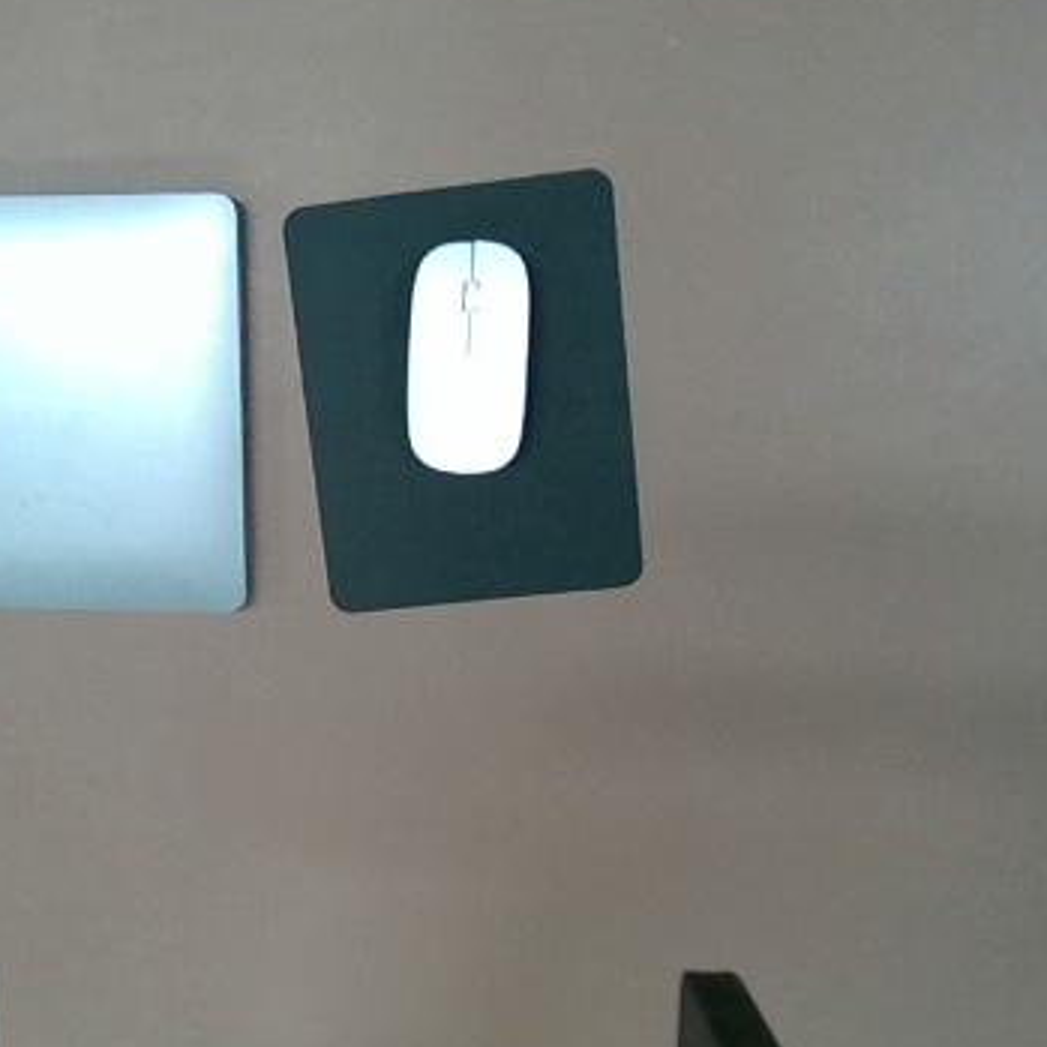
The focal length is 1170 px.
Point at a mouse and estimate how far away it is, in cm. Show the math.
Location: (469, 331)
Endpoints: (469, 241), (469, 475)
Apparent span = 475 - 241 = 234 px
Actual span ≈ 11.5 cm
Distance = focal length · actual span / apparent span = 1170 · 11.5 / 234 = 57.5 cm
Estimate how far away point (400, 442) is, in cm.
59.9
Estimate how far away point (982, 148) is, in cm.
55.4
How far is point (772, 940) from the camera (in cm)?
64.0
